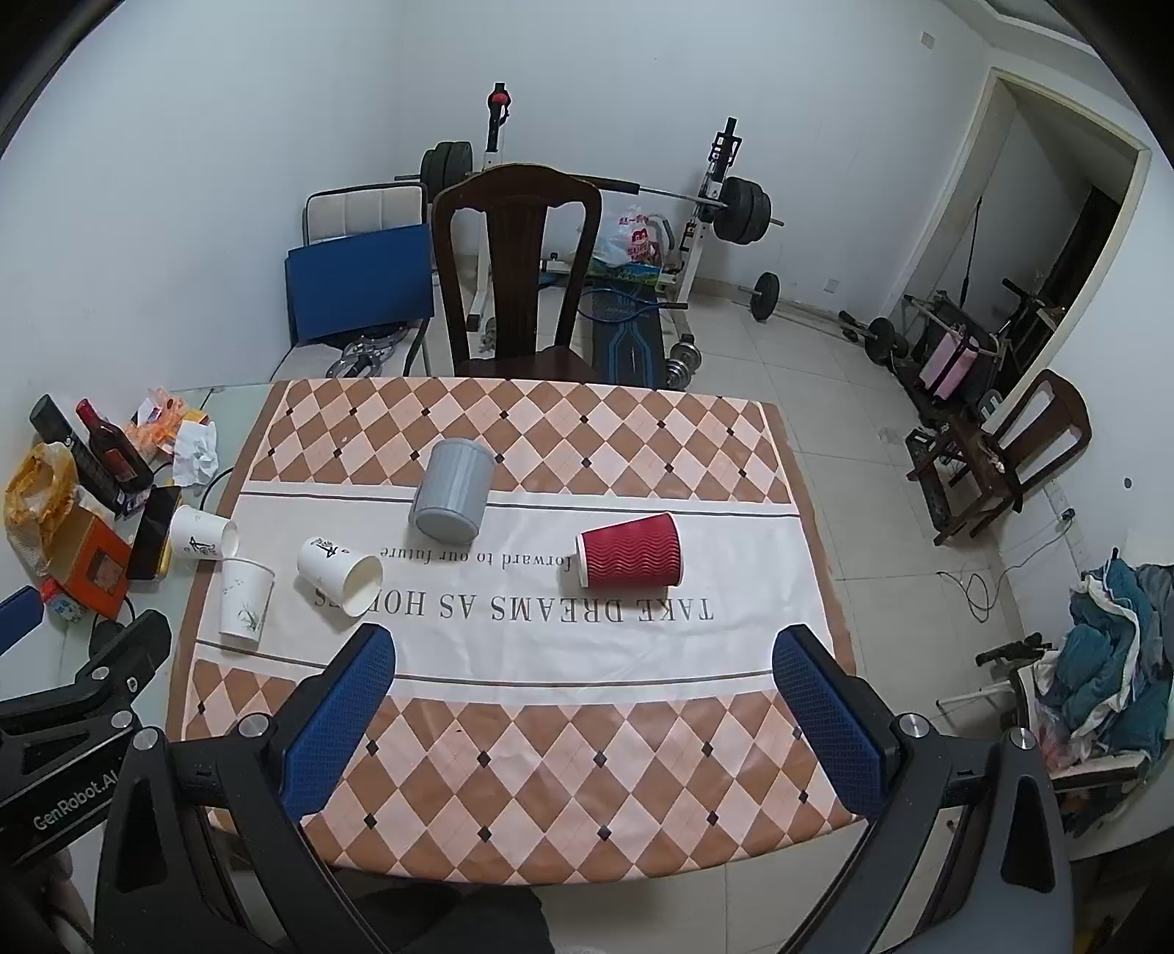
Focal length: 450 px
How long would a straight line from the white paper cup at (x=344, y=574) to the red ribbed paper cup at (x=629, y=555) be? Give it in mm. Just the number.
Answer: 304
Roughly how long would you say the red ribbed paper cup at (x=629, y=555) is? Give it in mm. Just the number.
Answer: 110
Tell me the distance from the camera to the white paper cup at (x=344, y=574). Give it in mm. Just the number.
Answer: 418
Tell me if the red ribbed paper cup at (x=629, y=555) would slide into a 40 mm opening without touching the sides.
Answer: nope
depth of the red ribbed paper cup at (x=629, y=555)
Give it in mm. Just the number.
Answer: 480
